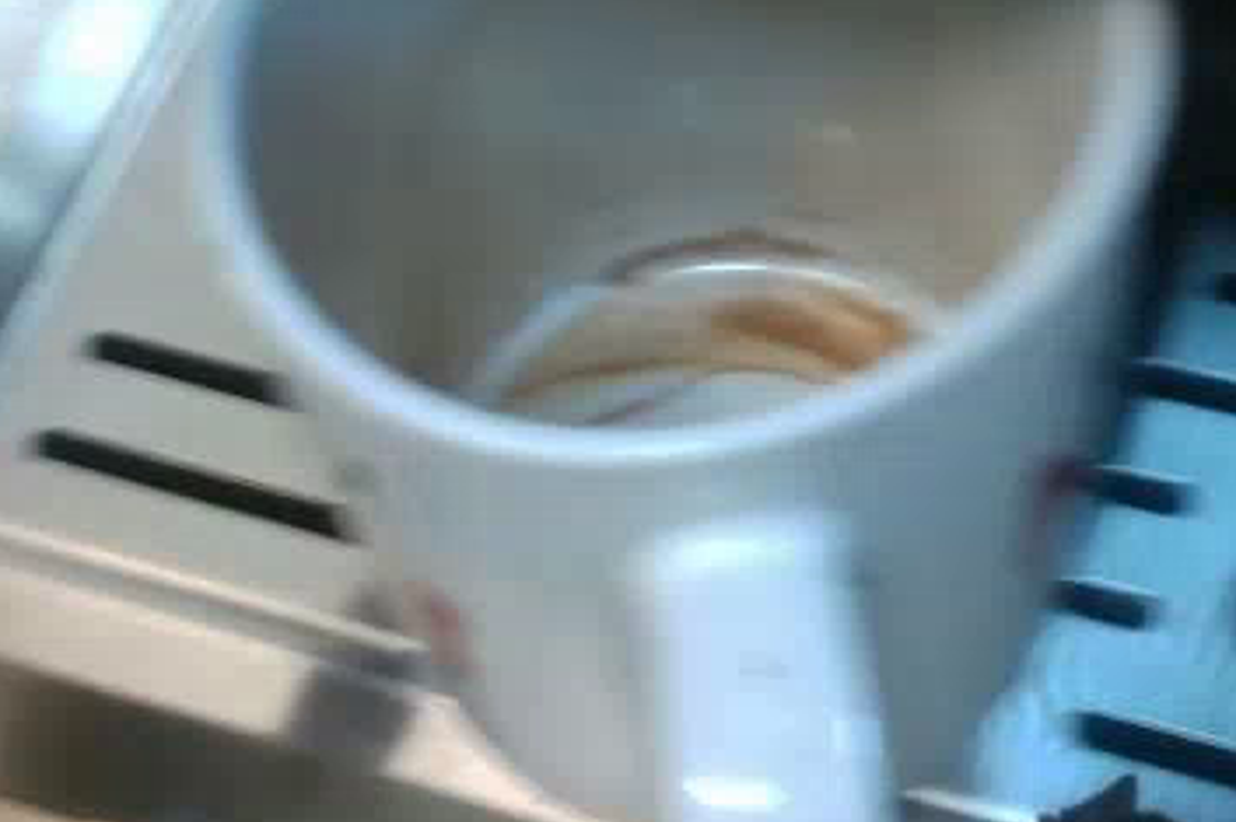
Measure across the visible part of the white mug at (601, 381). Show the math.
True span: about 8.0 cm
Edge pixels: (236, 273), (1051, 515)
Apparent span = sqrt((1051 - 236)^2 + (515 - 273)^2) = 850 px
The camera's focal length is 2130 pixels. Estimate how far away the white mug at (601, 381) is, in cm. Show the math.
Depth = focal length * true span / apparent span = 2130 * 8.0 / 850 = 20.0 cm
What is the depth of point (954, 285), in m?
0.226
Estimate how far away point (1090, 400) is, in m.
0.203
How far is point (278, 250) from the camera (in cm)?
18.5
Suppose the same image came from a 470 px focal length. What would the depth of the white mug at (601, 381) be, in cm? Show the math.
Depth = focal length * true span / apparent span = 470 * 8.0 / 850 = 4.4 cm
